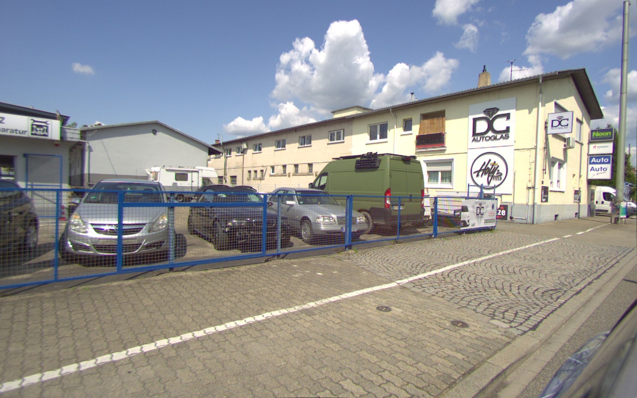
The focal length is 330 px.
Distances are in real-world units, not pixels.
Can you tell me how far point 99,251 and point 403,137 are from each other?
21181 millimetres

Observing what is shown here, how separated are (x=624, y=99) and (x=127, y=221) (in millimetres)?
25128

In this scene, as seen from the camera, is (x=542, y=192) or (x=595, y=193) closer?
(x=542, y=192)

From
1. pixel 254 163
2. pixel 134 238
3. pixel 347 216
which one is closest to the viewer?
pixel 134 238

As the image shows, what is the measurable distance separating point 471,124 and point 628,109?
8.45 metres

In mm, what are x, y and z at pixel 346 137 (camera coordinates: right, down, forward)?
(2670, -4585, 27180)

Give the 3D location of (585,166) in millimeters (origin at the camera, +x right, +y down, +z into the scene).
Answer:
(18513, -1853, 22471)

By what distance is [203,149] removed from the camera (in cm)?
3468

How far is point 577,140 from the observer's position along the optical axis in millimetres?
18935

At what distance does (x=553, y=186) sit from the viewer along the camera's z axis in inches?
694

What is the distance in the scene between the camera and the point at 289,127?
32.3 meters

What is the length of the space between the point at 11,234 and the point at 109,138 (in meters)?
29.7

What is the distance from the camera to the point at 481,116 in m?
18.9

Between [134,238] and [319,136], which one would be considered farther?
[319,136]

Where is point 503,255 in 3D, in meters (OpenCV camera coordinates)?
(4.45, 1.36, 7.73)

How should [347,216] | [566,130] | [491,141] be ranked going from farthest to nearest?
[491,141]
[566,130]
[347,216]

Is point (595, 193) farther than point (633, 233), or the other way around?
point (595, 193)

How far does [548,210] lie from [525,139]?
3728 millimetres

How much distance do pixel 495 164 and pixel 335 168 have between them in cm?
1121

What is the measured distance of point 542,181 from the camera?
1671cm

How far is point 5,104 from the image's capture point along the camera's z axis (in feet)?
188

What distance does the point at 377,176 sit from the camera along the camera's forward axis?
1047 cm

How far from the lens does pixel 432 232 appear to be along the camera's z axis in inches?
401
